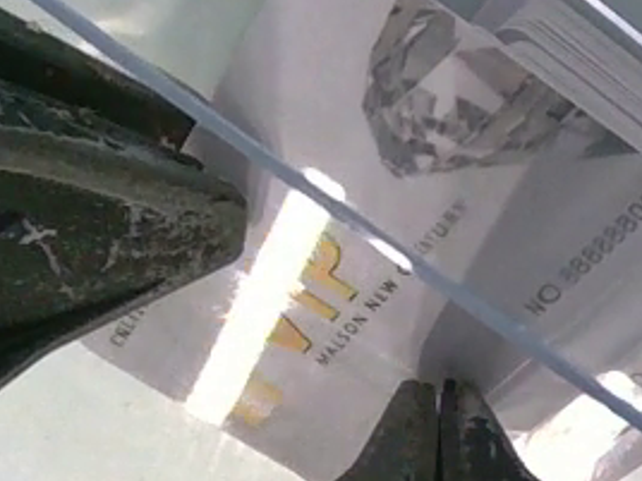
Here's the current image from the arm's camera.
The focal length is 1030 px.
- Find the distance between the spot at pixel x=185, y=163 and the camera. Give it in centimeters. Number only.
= 12.8
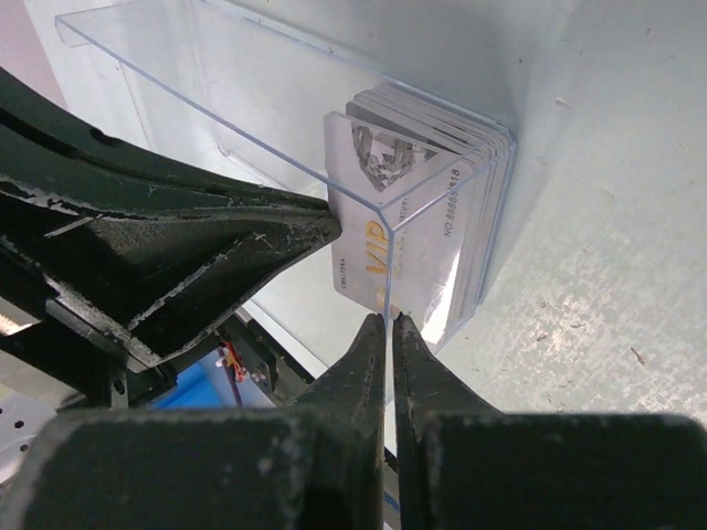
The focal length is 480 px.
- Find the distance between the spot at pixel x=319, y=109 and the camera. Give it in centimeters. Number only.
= 21.4
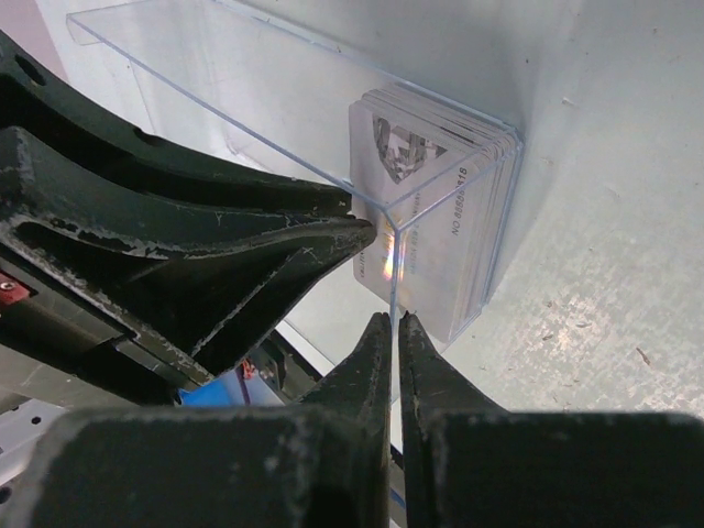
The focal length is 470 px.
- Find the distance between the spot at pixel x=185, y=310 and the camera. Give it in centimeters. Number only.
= 15.4
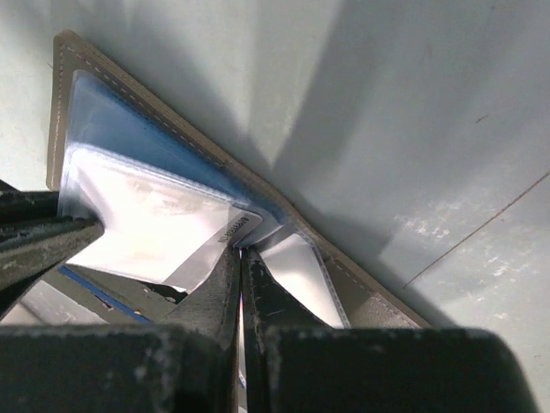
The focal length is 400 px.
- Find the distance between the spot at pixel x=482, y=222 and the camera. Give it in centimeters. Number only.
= 9.6
